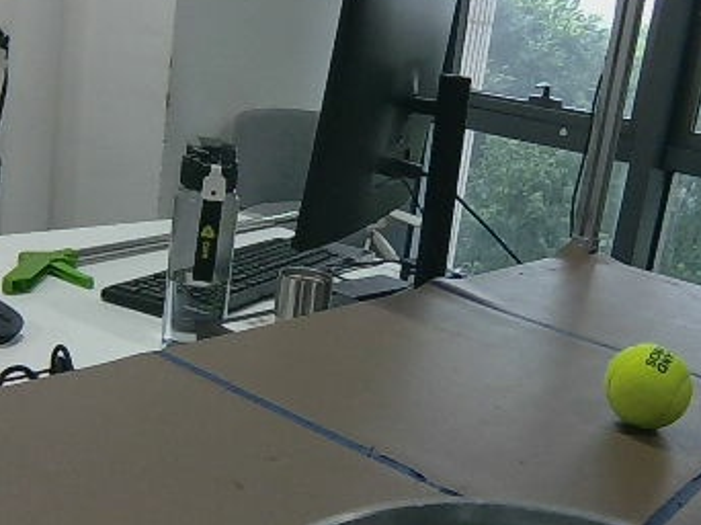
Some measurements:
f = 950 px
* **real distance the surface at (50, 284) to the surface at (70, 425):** 67 centimetres
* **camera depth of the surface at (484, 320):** 100 centimetres
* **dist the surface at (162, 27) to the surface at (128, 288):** 129 centimetres
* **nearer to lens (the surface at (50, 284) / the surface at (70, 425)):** the surface at (70, 425)
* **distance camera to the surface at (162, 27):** 238 centimetres
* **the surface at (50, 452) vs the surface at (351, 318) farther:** the surface at (351, 318)
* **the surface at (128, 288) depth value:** 126 centimetres
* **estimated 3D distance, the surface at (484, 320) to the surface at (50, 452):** 52 centimetres
